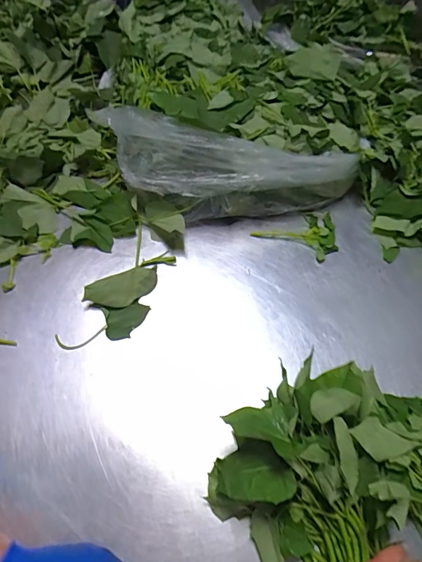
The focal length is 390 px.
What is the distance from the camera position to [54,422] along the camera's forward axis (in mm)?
500

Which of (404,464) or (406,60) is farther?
(406,60)

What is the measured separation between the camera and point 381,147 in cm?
69.1

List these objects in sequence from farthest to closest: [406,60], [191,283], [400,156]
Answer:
1. [406,60]
2. [400,156]
3. [191,283]

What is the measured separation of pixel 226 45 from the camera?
2.533ft

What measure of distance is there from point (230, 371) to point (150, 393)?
4.45 inches

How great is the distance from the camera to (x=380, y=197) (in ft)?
2.204

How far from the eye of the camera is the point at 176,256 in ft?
2.078

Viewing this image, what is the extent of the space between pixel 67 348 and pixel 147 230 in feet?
0.746

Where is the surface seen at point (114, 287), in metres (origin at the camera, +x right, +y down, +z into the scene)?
(-0.143, 0.010, 0.575)

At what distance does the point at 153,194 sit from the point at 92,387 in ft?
0.996

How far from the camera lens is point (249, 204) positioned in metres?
0.643

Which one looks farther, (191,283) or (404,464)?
(191,283)

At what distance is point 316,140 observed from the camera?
59.7cm

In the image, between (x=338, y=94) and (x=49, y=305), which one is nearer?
(x=49, y=305)

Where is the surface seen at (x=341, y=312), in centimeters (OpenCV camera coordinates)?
(19.3, 4.6, 57.8)

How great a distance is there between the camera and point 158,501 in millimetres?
457

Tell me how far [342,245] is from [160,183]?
31.0 cm

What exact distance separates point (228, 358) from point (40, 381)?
0.254 m

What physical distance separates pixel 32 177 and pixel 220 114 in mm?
339

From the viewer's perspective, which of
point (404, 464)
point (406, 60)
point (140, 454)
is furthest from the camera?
point (406, 60)

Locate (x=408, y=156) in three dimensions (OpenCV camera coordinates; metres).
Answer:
(0.346, -0.218, 0.682)

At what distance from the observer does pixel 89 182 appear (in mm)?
687
